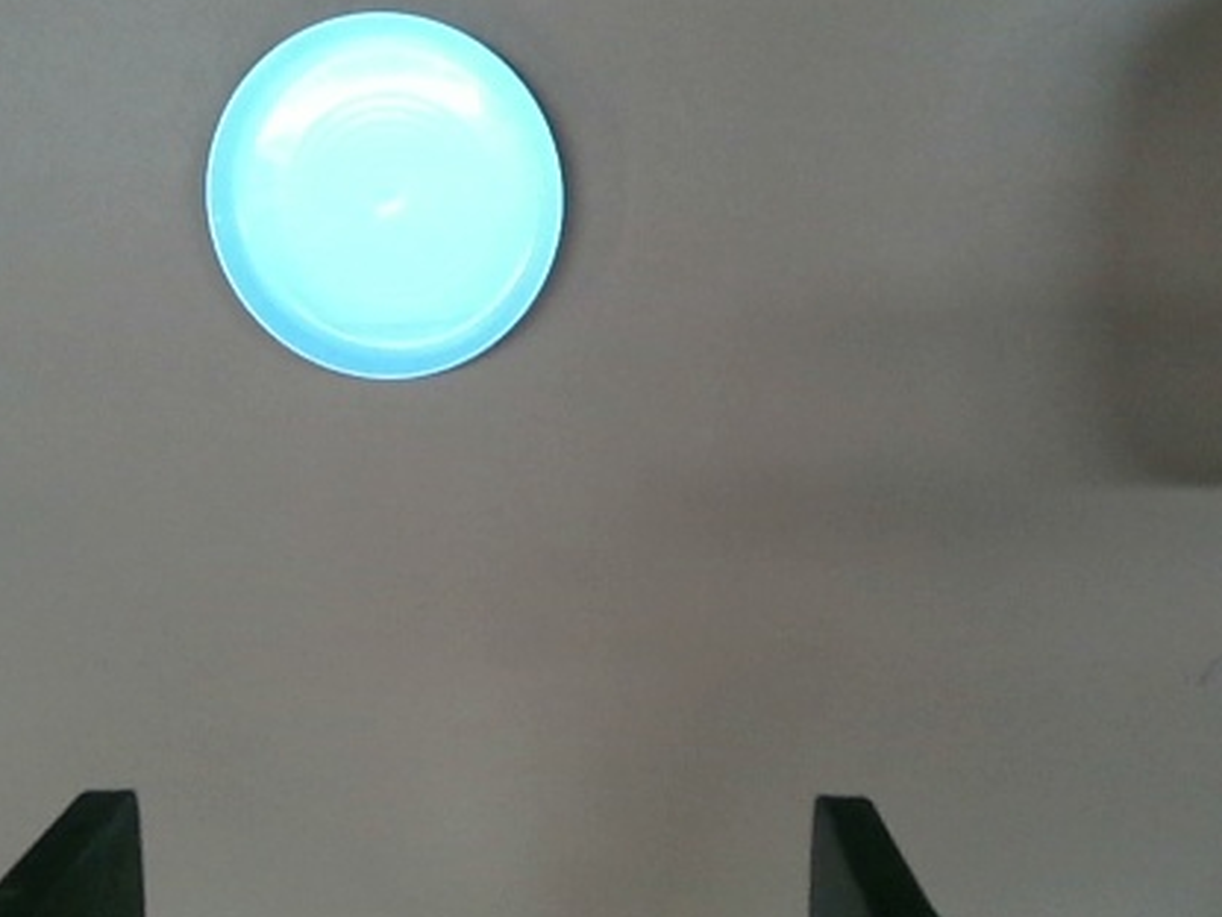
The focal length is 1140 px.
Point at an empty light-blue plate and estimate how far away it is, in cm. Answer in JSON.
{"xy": [389, 195], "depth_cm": 59.3}
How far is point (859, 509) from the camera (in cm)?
62.3
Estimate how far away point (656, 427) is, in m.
0.619
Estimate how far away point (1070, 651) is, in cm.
63.4
